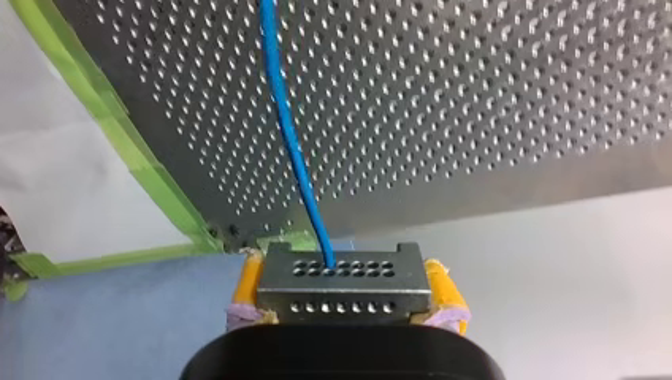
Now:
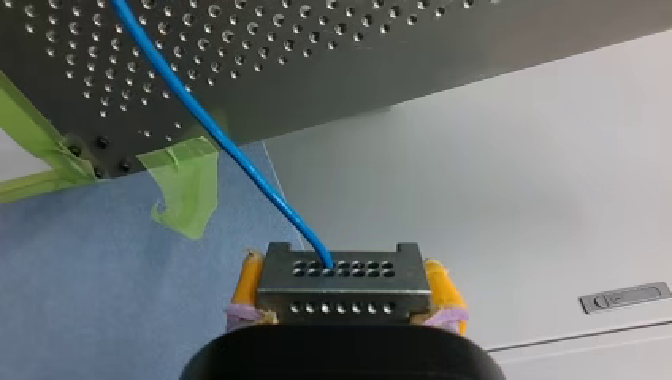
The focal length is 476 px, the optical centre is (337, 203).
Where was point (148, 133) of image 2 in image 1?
[267, 226]
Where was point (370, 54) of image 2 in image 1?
[436, 188]
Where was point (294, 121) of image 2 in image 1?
[374, 226]
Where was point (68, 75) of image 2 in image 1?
[220, 187]
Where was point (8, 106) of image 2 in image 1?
[174, 203]
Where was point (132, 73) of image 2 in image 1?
[264, 190]
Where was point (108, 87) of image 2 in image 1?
[245, 197]
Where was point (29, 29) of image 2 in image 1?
[200, 159]
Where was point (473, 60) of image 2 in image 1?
[516, 197]
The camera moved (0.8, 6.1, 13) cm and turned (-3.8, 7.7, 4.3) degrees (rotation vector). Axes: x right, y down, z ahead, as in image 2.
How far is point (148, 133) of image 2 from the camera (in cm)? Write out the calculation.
Same point in image 1: (267, 226)
Lens distortion: small
Corrected for the turn = (267, 226) rotated by (3.8, -7.7, -4.3) degrees = (201, 202)
Parallax in y = 202 - 133 = 69 px
Pixels from centre = 202 - 203 = -1 px
Depth = (focal length * move down - pixels from centre * move ahead) / parallax = (476 * 6.1 - (-1) * 13) / 69 = (2903.6 - (-13)) / 69 = 2916.6 / 69 = 42.3 cm
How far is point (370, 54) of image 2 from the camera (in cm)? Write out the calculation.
Same point in image 1: (436, 188)
Lens distortion: small
Corrected for the turn = (436, 188) rotated by (3.8, -7.7, -4.3) degrees = (368, 152)
Parallax in y = 152 - 54 = 98 px
Pixels from centre = 152 - 203 = -51 px
Depth = (focal length * move down - pixels from centre * move ahead) / parallax = (476 * 6.1 - (-51) * 13) / 98 = (2903.6 - (-663)) / 98 = 3566.6 / 98 = 36.4 cm
